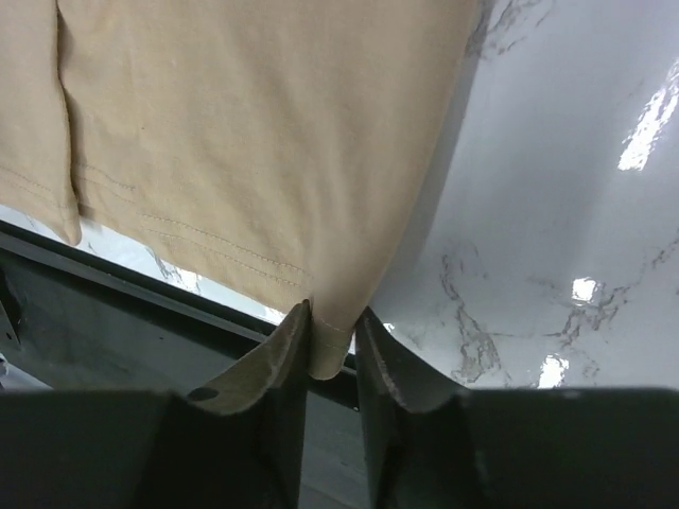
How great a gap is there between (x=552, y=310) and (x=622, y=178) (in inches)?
1.60

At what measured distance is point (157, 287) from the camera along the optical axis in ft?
0.684

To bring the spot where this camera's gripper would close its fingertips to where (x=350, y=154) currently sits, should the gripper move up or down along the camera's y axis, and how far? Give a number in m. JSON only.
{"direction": "up", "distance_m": 0.050}

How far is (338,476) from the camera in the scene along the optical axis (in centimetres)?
20.1

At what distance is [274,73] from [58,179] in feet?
0.429

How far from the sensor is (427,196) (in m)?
0.122

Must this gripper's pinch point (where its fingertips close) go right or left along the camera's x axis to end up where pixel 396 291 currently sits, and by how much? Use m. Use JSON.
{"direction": "right", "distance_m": 0.022}

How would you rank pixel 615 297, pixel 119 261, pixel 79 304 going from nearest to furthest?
pixel 615 297, pixel 119 261, pixel 79 304

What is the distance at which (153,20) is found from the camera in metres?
0.135

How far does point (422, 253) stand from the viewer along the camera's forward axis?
130 mm

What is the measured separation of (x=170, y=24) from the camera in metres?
0.133

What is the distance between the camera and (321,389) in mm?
181

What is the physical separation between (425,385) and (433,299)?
2.41 inches

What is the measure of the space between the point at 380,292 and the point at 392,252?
19mm

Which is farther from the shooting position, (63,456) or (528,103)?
(528,103)

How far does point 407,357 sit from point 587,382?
0.223ft

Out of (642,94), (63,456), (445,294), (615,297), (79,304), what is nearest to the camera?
(63,456)

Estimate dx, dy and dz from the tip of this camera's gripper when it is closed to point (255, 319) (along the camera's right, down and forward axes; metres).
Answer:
(-0.035, 0.008, 0.035)

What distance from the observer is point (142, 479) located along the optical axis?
0.035 meters

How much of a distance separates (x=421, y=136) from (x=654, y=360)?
0.288ft

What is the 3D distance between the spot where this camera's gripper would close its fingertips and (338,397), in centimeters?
5.0

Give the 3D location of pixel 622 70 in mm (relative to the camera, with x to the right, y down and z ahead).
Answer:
(61, -40, 89)

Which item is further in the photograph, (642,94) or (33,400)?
(642,94)

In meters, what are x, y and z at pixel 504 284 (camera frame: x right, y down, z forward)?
(0.049, 0.009, 0.122)

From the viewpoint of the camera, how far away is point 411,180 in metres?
0.118

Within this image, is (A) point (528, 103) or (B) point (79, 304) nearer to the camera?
(A) point (528, 103)

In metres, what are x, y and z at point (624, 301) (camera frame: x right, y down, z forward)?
(0.076, 0.012, 0.109)
